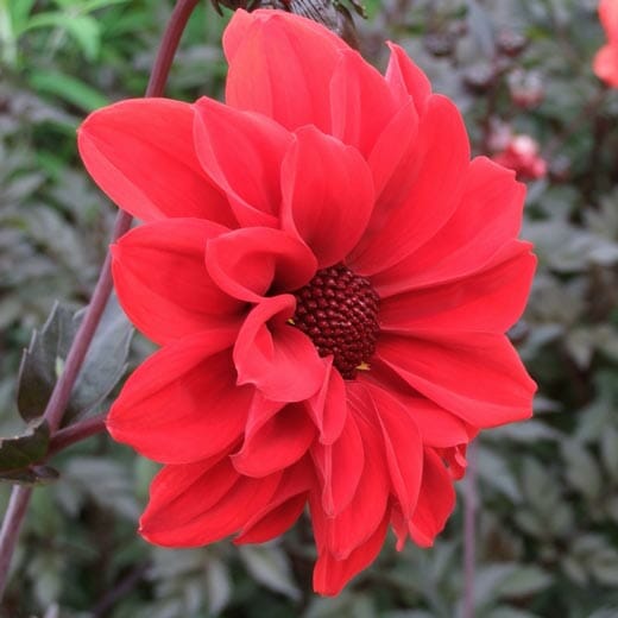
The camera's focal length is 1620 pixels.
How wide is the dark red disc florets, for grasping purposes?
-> 1.9 cm
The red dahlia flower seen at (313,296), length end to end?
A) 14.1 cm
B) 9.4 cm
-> B
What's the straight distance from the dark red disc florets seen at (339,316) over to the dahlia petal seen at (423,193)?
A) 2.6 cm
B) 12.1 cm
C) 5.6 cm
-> A
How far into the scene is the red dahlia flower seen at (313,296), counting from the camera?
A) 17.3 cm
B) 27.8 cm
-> B
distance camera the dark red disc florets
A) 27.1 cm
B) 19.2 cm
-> A
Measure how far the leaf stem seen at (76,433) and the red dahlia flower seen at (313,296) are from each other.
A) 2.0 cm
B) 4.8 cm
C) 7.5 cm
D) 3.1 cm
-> B
